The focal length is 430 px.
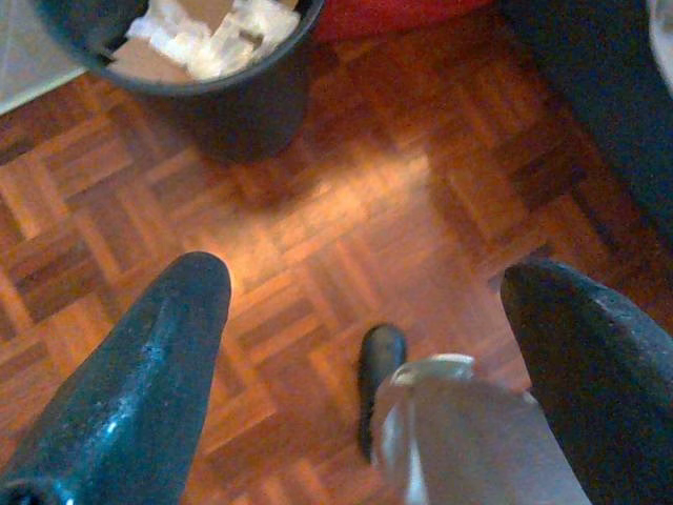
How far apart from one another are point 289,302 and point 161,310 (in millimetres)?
565

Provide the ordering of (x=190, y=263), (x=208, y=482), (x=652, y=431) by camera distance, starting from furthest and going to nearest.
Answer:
1. (x=208, y=482)
2. (x=190, y=263)
3. (x=652, y=431)

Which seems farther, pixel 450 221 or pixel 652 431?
pixel 450 221

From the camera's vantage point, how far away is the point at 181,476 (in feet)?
0.232

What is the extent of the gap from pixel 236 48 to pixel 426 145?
316 mm

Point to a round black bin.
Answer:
(242, 95)

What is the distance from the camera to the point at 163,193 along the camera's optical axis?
0.649m

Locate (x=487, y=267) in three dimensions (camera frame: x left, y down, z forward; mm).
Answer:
(-231, 21, 645)

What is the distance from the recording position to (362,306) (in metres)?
0.632

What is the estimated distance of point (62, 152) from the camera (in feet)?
2.138

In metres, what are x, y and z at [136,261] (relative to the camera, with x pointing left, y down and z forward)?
(0.306, 0.011, 0.635)

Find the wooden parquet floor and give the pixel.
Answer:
[348,201]

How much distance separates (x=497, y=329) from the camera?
2.081ft

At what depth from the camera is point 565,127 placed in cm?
68.0

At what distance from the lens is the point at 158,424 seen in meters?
0.062

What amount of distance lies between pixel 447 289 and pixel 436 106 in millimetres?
295

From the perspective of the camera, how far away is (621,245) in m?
0.661

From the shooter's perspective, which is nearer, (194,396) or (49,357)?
(194,396)

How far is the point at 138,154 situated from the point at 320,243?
0.320m
